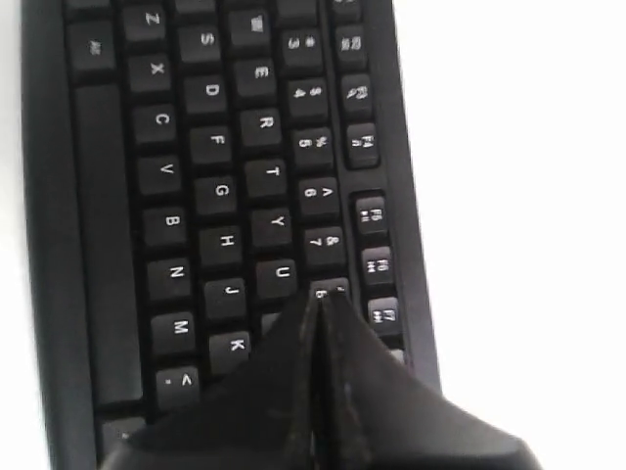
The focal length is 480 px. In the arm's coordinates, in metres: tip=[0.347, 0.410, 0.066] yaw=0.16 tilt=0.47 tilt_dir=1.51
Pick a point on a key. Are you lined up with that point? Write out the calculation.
Key: pixel (225, 296)
Going straight down, the gripper lands at: (297, 324)
Gap right in the picture ≈ -0.026 m
Gap up in the picture ≈ 0.010 m
Picture right, in the arm's axes = (cos(yaw), sin(yaw)) = (cos(0.16), sin(0.16)) = (0.987, 0.159)
Picture up, in the arm's axes = (-sin(yaw), cos(yaw)) = (-0.159, 0.987)
Move = gap right * picture right + gap up * picture up = -0.026 * (0.987, 0.159) + 0.010 * (-0.159, 0.987) = (-0.027, 0.006) m
Goal = tip + move = (0.347, 0.410) + (-0.027, 0.006) = (0.320, 0.416) m
Distance to move = sqrt((-0.027)^2 + 0.006^2) = 0.028 m
Lined up (within 0.02 m)? 0.028 >= 0.02, so no
